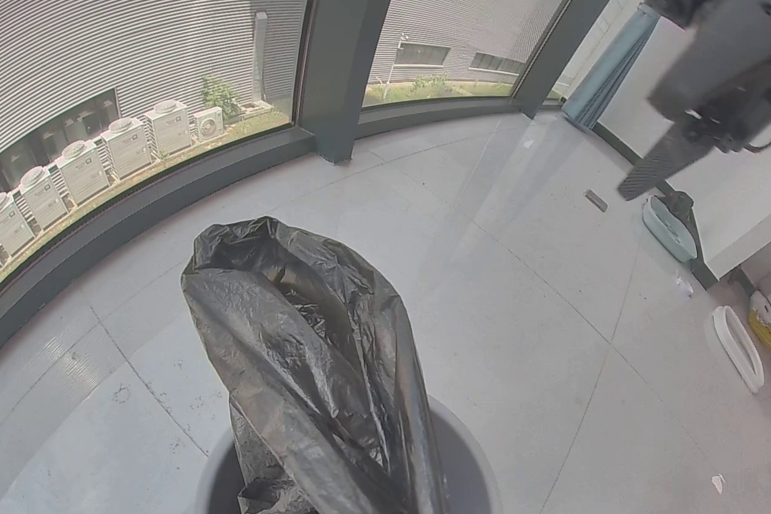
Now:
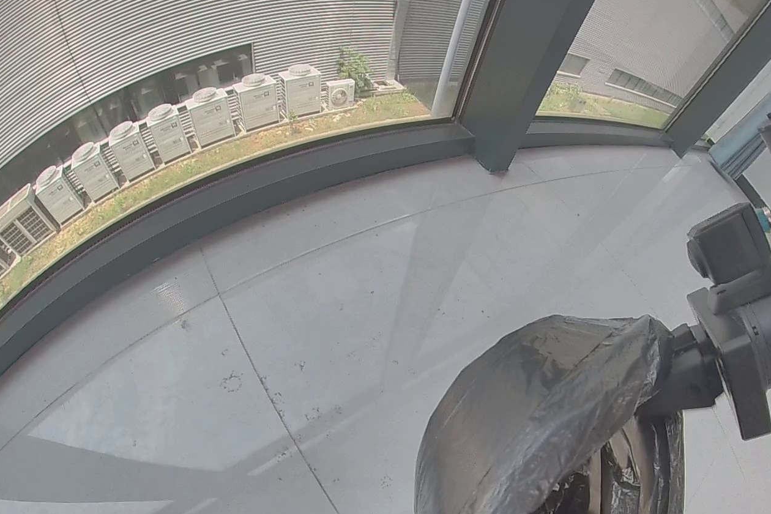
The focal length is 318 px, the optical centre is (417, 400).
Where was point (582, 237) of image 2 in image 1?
[430, 201]
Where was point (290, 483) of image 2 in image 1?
[188, 471]
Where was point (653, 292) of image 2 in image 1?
[509, 235]
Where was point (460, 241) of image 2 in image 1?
[311, 227]
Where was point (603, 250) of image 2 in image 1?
[453, 209]
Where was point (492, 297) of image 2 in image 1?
hidden
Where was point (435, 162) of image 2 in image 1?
[282, 165]
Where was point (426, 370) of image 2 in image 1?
hidden
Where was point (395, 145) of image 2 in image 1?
[240, 157]
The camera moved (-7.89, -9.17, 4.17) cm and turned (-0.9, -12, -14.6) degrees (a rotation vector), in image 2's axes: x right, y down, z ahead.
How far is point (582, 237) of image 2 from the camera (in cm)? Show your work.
In image 1: (430, 201)
Lens distortion: too large to triangulate
Estimated depth ≈ 65.2 cm
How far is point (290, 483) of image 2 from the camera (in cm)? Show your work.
In image 1: (188, 471)
Lens distortion: too large to triangulate
Estimated depth ≈ 40.0 cm
